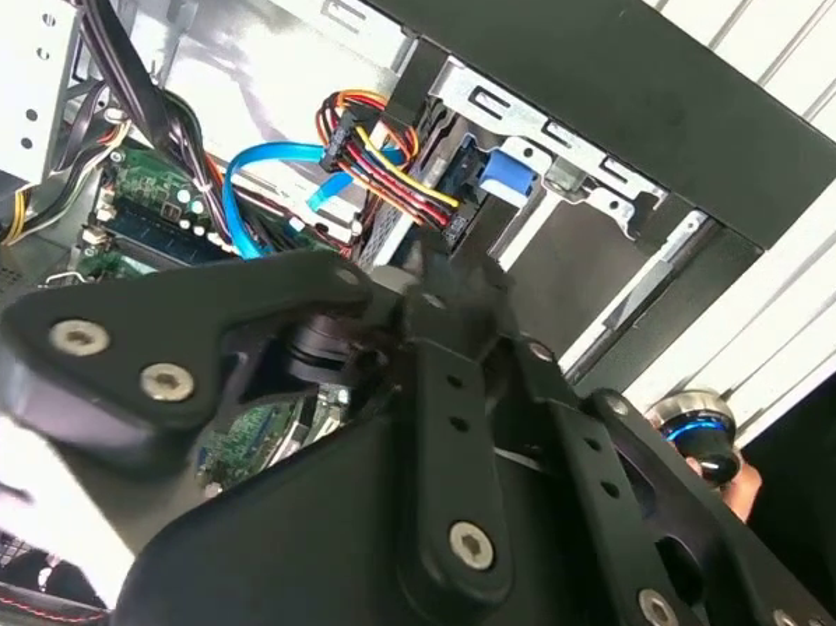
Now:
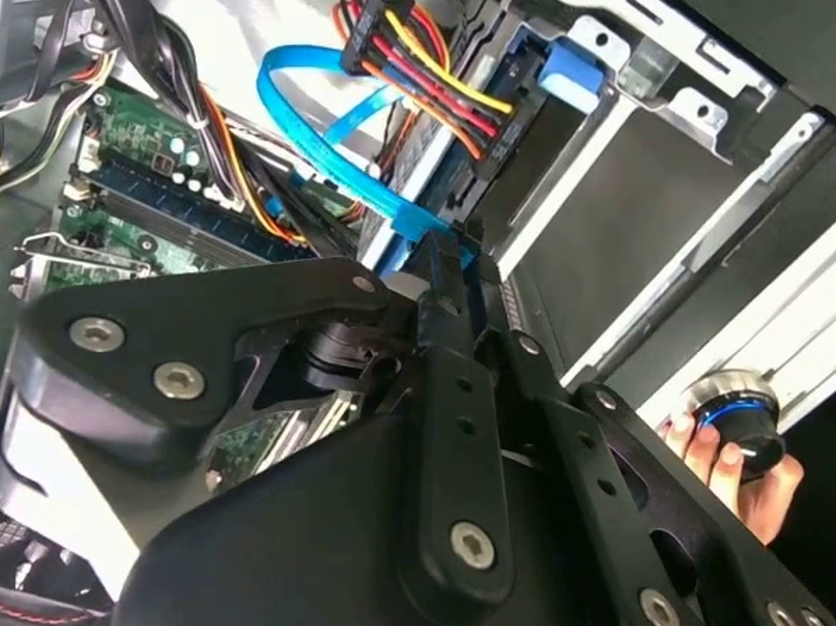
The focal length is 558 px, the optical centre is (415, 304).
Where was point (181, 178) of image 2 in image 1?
[187, 224]
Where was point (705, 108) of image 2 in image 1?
[615, 203]
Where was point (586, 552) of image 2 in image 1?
on the gripper
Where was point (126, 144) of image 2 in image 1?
[138, 194]
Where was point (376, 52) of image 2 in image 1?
[349, 156]
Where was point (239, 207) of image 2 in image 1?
[238, 251]
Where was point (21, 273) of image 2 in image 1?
hidden
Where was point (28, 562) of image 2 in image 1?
[49, 567]
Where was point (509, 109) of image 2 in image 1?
[456, 204]
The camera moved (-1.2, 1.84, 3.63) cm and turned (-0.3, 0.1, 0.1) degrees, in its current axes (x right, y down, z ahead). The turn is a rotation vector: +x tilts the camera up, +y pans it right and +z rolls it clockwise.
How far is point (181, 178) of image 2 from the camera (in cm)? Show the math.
In image 1: (187, 224)
Lens distortion: small
Corrected for the turn = (187, 224) rotated by (0.3, -0.1, -0.1) degrees = (186, 221)
Shift in y = 221 - 178 = 43 px
Pixels from centre = 221 - 304 = -83 px
Depth = (focal length * move down - pixels from centre * move ahead) / shift = (558 * 1.84 - (-83) * 3.63) / 43 = (1026.72 - (-301.29)) / 43 = 1328.01 / 43 = 30.9 cm
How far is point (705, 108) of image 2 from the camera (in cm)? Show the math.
In image 1: (615, 203)
Lens distortion: small
Corrected for the turn = (615, 203) rotated by (0.3, -0.1, -0.1) degrees = (614, 200)
Shift in y = 200 - 108 = 92 px
Pixels from centre = 200 - 304 = -104 px
Depth = (focal length * move down - pixels from centre * move ahead) / shift = (558 * 1.84 - (-104) * 3.63) / 92 = (1026.72 - (-377.52)) / 92 = 1404.24 / 92 = 15.3 cm
